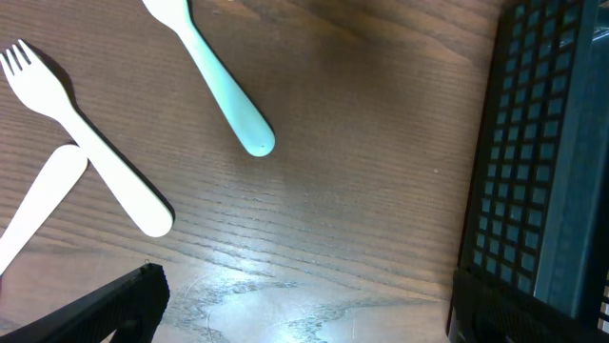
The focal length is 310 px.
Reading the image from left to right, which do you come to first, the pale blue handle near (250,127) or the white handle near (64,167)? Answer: The white handle
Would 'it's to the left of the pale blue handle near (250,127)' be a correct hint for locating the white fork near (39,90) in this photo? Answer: Yes
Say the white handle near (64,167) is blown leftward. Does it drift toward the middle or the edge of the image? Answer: The edge
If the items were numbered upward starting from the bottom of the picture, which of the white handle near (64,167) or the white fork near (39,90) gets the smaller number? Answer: The white handle
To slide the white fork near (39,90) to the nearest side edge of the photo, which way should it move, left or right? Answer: Left
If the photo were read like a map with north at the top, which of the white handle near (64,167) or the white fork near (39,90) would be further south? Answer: The white handle
